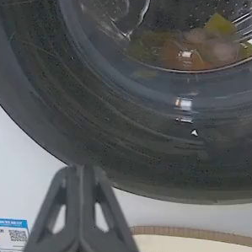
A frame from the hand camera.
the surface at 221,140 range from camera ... 44.7 cm
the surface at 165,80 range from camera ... 47.9 cm
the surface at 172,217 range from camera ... 56.2 cm
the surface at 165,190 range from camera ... 47.7 cm
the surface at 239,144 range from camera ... 44.4 cm
